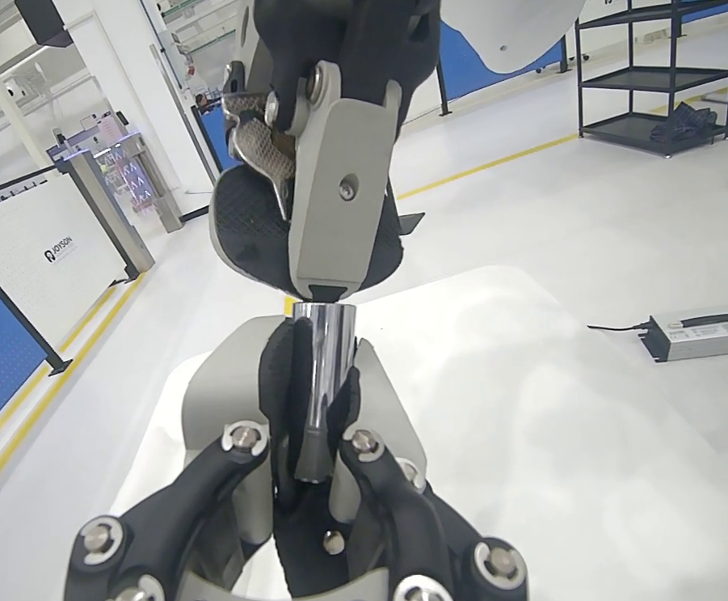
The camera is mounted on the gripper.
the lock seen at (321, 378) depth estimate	10.1 cm
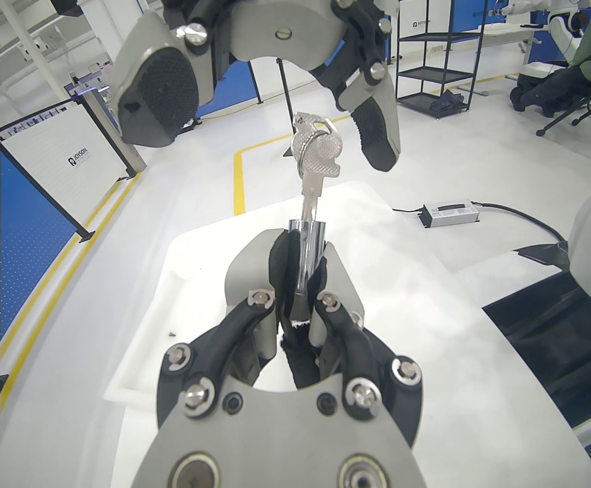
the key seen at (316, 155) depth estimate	10.5 cm
